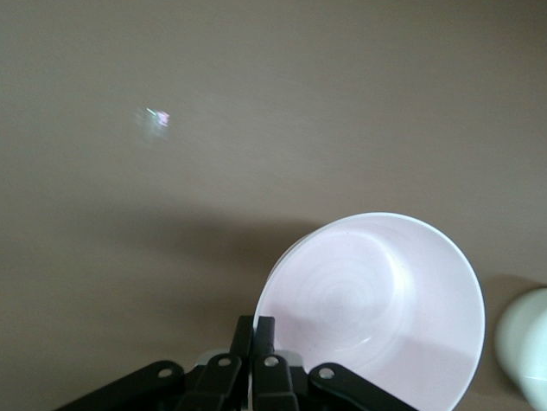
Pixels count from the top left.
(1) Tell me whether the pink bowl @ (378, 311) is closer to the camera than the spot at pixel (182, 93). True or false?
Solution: true
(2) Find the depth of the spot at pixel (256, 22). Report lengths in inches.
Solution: 10.9 inches
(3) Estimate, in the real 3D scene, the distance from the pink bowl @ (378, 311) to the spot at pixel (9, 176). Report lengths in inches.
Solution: 11.7 inches
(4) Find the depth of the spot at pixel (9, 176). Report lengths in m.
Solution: 0.271 meters
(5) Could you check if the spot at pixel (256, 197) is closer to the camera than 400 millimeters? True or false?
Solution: true
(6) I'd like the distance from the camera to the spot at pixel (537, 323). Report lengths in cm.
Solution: 28.3 centimeters
